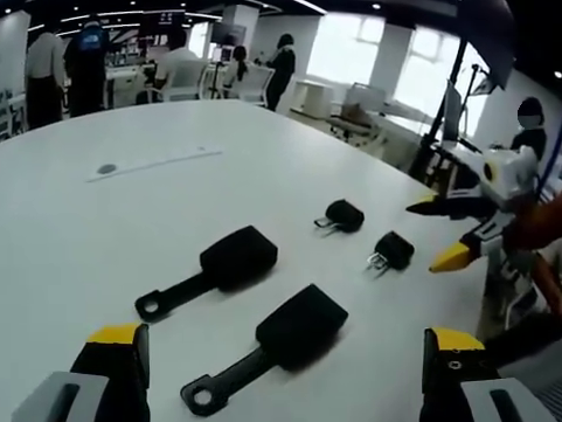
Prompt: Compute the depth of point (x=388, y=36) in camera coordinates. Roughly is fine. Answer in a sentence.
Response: The estimated depth of point (x=388, y=36) from the camera is 3534 mm.

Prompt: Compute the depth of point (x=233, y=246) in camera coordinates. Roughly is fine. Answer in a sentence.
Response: The estimated depth of point (x=233, y=246) from the camera is 252 mm.

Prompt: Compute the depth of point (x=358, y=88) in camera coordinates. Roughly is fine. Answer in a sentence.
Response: The estimated depth of point (x=358, y=88) from the camera is 2646 mm.

